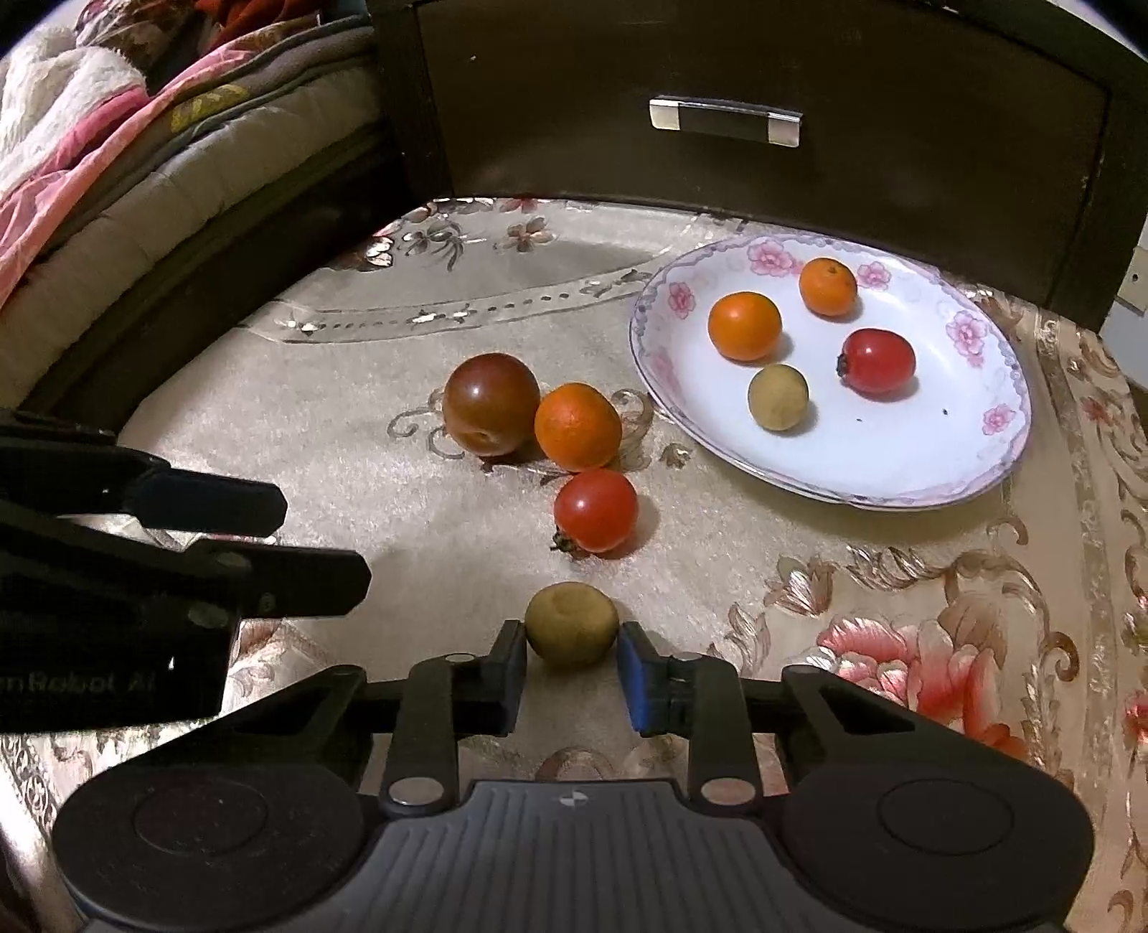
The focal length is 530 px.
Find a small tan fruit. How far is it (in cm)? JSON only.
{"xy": [571, 625], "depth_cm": 13.9}
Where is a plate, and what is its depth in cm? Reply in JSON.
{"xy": [1005, 431], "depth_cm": 15.9}
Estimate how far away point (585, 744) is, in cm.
15.1
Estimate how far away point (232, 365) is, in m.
0.28
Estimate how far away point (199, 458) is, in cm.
24.2
